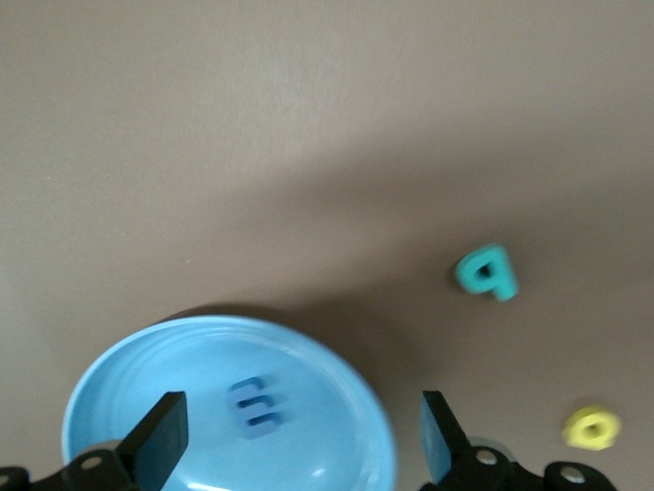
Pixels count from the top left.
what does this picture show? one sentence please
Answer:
a robot gripper's two black fingers reach over a light blue plate holding a blue letter-like piece, with a teal piece and a yellow piece lying nearby on a plain brownish-grey surface.
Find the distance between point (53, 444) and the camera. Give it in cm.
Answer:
about 26.2cm
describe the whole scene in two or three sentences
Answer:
the view looks down on a plain brownish-grey surface with soft shadows across it. a shiny light blue plate sits at the lower left with a blue letter-like piece in it, while a teal piece shaped like a p or q and a yellow ring-like piece lie off to the right. two dark gripper fingers poke in from the bottom edge.
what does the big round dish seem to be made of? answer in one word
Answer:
plastic
